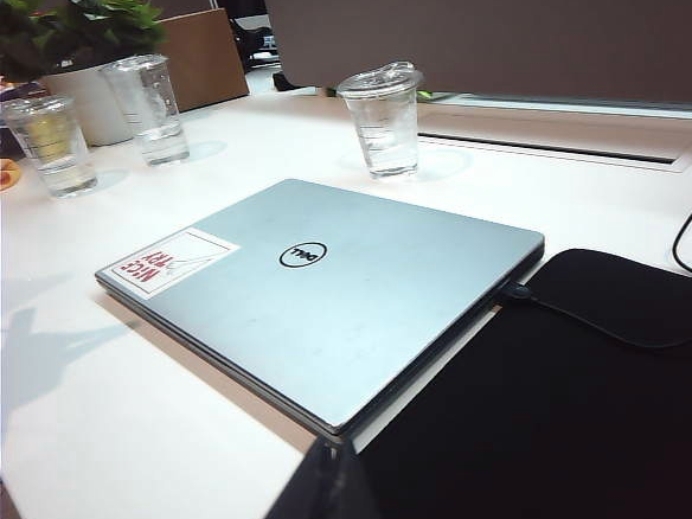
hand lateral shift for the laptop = 4 centimetres left
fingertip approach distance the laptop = 25 centimetres
